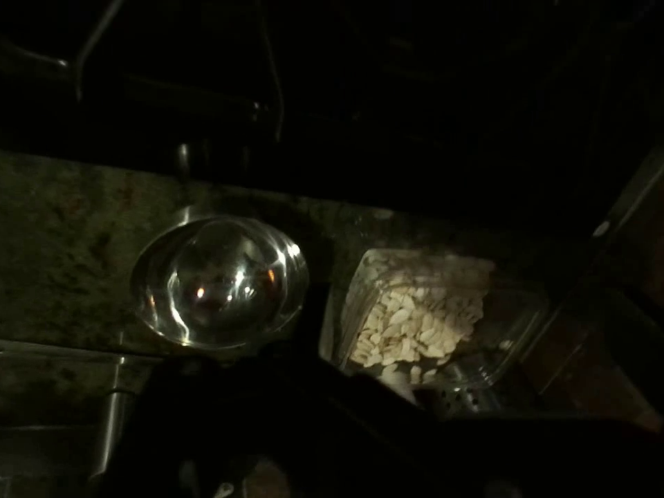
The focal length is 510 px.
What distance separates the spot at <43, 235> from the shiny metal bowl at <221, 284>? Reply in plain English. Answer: 126 millimetres or so.
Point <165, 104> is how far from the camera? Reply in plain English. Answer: The depth is 324 millimetres.
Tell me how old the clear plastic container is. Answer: I can't tell the container's age from a photo.
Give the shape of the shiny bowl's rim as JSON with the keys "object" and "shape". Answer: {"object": "shiny bowl", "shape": "round"}
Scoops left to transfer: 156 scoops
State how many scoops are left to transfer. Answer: 156 scoops
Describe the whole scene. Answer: A dimly lit countertop with a speckled surface holds a shiny round bowl and a clear container with pale, flat pieces inside. The dark shape of a gripper reaches in from the bottom, and much of the top of the view is in deep shadow.
